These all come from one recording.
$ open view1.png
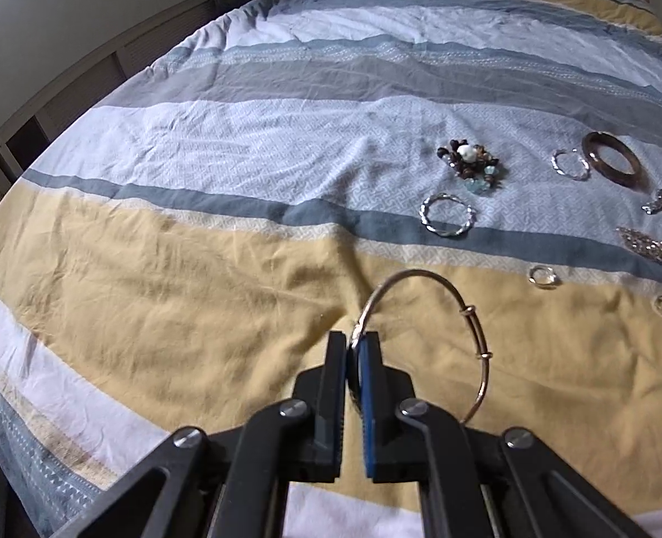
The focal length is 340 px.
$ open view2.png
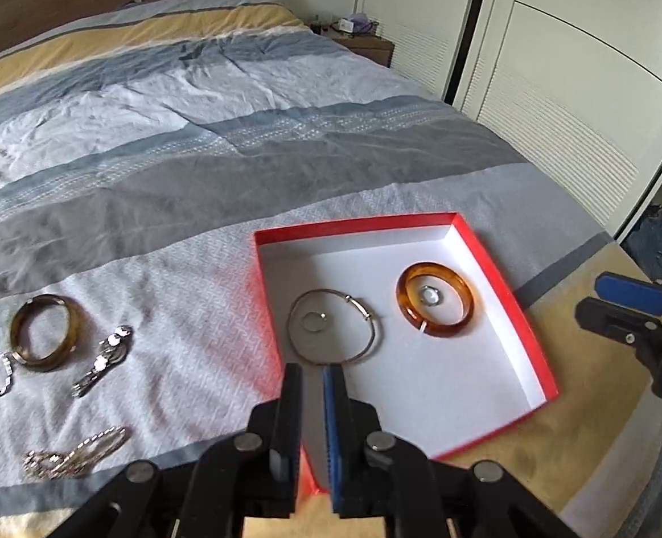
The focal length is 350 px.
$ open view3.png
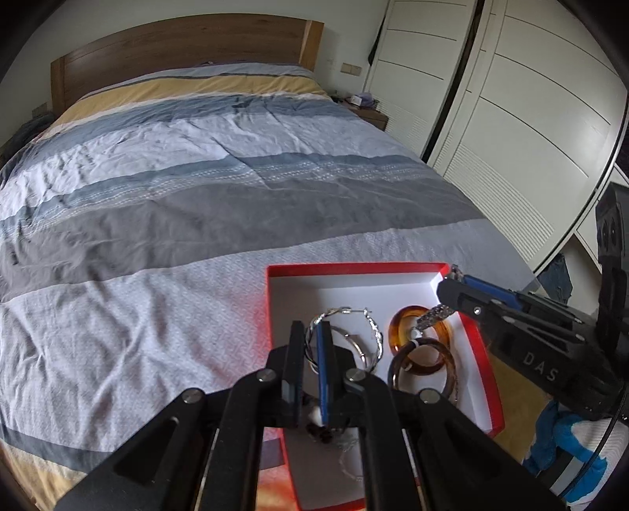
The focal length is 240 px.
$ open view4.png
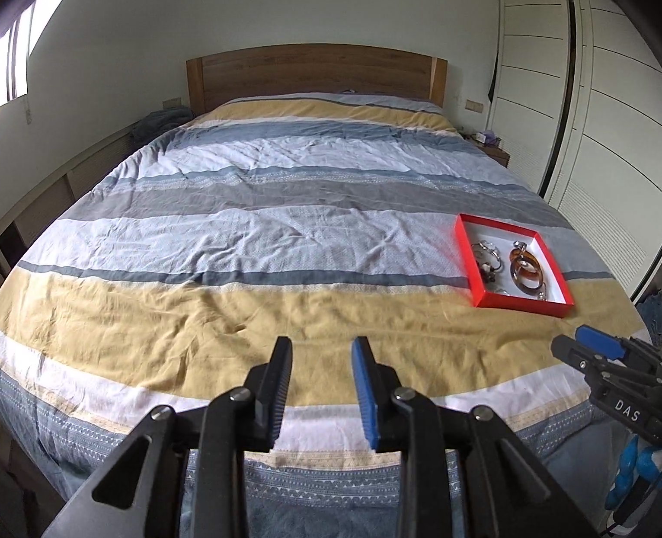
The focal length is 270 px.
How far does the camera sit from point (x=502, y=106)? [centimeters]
146.6 cm.

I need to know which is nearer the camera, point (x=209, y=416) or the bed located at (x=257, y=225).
Point (x=209, y=416).

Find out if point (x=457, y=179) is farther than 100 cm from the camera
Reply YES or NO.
NO.

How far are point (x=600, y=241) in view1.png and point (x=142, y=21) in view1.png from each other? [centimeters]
170.1 cm.

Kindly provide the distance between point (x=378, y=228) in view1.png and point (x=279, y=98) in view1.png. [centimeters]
26.3 cm.

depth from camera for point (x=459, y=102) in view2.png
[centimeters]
134.3 cm.

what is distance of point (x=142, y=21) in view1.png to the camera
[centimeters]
103.3 cm.

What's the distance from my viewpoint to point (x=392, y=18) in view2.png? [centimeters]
143.6 cm.

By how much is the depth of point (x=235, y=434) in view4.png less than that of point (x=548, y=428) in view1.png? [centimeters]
8.2 cm.

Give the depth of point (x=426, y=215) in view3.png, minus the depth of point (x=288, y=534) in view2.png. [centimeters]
21.4 cm.

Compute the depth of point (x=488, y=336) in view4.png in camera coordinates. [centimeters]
30.4 cm.

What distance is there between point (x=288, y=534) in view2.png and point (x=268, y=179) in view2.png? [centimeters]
34.8 cm.

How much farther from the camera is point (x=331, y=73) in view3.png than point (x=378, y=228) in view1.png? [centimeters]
112.4 cm.

